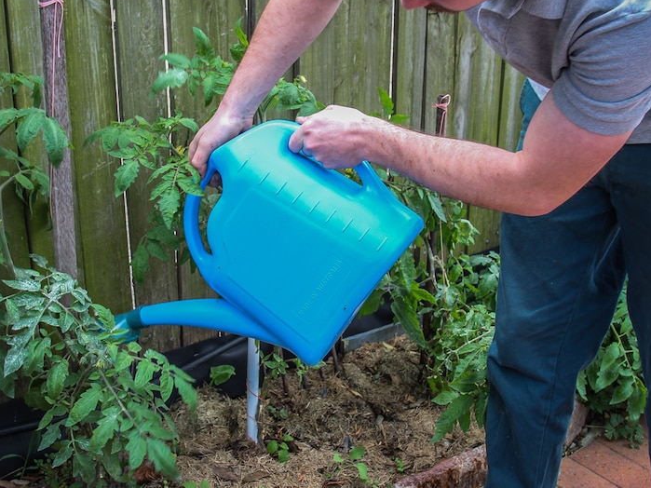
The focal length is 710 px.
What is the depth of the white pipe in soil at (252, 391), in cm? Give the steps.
Endpoints: (253, 338), (252, 442)
Physical size ~ 32.1 cm
Apparent size = sqrt((253 - 252)**2 + (442 - 338)**2) = 104 px
Distance from the camera = focal length * physical size / apparent size = 710 * 32.1 / 104 = 219.1 cm
